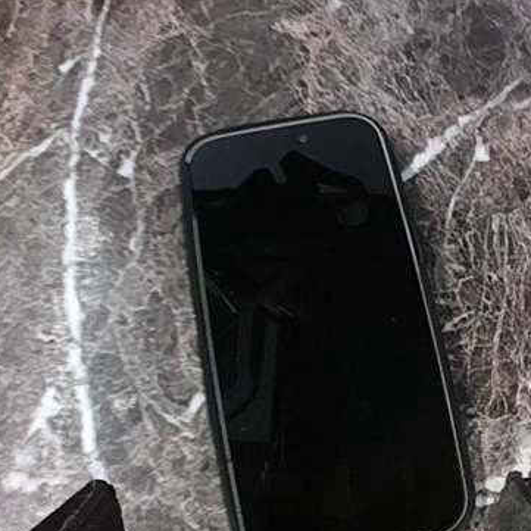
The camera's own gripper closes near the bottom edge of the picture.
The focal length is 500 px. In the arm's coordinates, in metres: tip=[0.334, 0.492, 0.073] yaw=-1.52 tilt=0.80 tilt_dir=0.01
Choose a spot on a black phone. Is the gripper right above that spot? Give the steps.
Black phone: pixel (339, 436)
Where the gripper would land: (307, 488)
Error right in the image: about 0.010 m
Error up in the image: about 0.017 m
Image right, in the arm's axes = (cos(yaw), sin(yaw)) = (cos(-1.52), sin(-1.52)) = (0.051, -0.999)
Image up, in the arm's axes = (-sin(yaw), cos(yaw)) = (0.999, 0.051)
Move = error right * image right + error up * image up = 0.010 * (0.051, -0.999) + 0.017 * (0.999, 0.051) = (0.017, -0.009) m
Goal = tip + move = (0.334, 0.492) + (0.017, -0.009) = (0.351, 0.483) m
Distance to move = sqrt(0.017^2 + (-0.009)^2) = 0.019 m
Lined up (within 0.02 m)? 0.019 < 0.02, so yes
